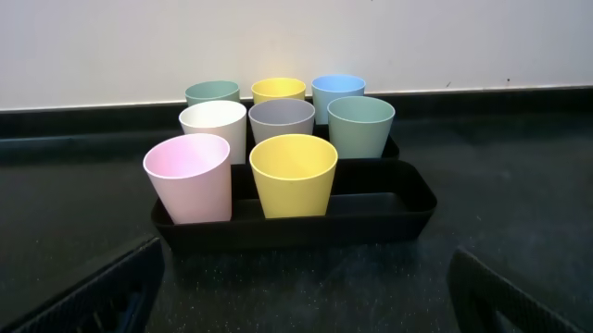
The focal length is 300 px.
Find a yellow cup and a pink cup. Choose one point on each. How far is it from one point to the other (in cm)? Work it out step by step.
Yellow cup: pixel (293, 158), depth ≈ 29.3 cm
Pink cup: pixel (186, 163), depth ≈ 30.0 cm
Difference in the image plane ≈ 10.6 cm
Depth difference = 30.0 − 29.3 = 0.7 cm
Straight-line distance = √(difference in the image plane² + depth difference²) = √(10.6² + 0.7²) = 10.6 cm
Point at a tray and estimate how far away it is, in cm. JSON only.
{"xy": [369, 190], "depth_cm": 34.7}
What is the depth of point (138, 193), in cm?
37.0
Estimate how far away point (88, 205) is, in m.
0.35
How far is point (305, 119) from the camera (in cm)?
32.0
